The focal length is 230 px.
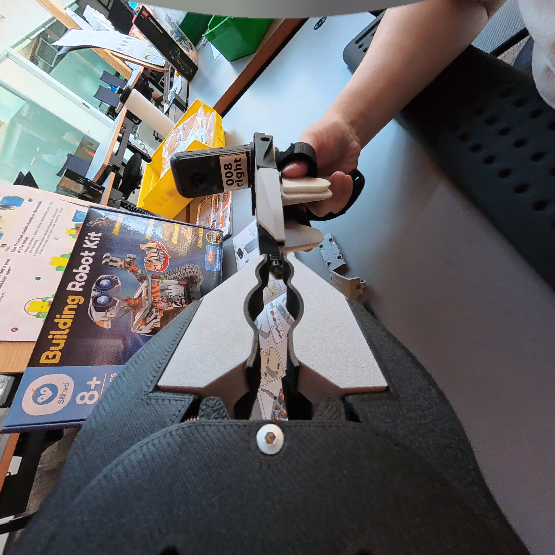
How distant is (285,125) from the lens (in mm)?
504

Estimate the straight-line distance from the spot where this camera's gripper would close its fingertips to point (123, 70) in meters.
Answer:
7.306

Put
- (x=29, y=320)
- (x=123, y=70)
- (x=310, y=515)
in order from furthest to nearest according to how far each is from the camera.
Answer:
(x=123, y=70) → (x=29, y=320) → (x=310, y=515)

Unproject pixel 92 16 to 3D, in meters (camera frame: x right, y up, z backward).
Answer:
(-3.262, 4.610, -4.115)

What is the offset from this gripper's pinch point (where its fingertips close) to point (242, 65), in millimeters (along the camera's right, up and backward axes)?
(-112, 668, -595)

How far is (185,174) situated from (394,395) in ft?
0.836

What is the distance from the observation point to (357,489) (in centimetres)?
4.3

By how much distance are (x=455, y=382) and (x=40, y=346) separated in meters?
0.453

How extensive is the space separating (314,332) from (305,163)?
15.3cm

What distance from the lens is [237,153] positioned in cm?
24.5

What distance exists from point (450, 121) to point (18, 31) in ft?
26.689

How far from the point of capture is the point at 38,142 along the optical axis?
4.290 metres

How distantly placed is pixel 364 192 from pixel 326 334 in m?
0.299

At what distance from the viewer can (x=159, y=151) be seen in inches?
29.47

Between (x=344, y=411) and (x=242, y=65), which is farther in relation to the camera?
(x=242, y=65)

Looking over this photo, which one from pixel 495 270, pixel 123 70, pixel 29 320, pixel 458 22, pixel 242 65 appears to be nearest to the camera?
pixel 495 270

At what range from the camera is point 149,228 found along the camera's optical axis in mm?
408

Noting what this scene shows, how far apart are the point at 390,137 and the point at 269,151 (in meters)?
0.237

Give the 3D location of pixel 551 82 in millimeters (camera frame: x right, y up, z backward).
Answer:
(224, 159, -191)

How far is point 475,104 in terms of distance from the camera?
24.9 cm

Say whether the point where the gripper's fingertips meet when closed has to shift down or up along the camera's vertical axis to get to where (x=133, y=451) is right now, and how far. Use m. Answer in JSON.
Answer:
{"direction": "down", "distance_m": 0.051}

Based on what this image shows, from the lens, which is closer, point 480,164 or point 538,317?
point 538,317

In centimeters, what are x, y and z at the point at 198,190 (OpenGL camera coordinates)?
(-8.6, 9.5, -25.3)

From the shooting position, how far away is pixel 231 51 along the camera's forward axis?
0.766m

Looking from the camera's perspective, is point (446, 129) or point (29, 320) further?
point (29, 320)

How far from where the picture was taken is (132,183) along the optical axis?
281.0 centimetres

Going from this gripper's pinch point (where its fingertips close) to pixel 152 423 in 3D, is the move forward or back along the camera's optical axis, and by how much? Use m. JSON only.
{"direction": "back", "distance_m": 0.096}
